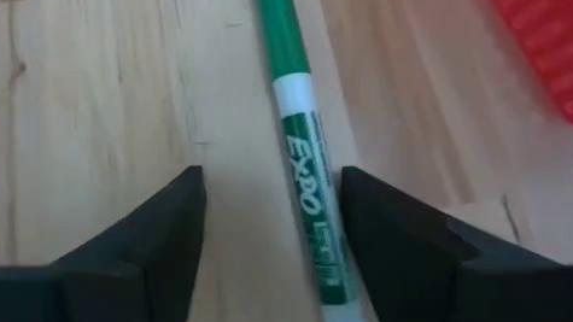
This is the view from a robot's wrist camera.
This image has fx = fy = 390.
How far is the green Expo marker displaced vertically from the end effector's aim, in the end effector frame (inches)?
up by 0.8
